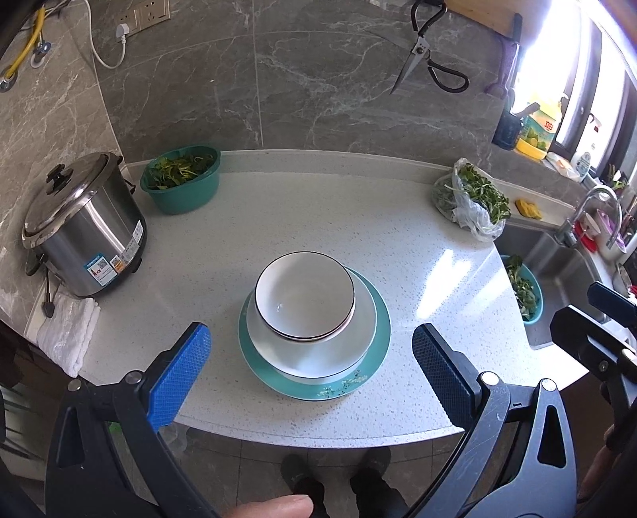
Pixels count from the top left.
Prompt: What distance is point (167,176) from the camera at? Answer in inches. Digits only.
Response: 17.7

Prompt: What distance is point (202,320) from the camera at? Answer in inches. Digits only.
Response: 13.8

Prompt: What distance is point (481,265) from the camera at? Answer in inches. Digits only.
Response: 17.5

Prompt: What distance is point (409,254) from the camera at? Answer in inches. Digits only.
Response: 17.8

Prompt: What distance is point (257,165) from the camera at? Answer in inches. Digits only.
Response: 23.0

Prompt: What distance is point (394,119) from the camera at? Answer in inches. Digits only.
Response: 18.9

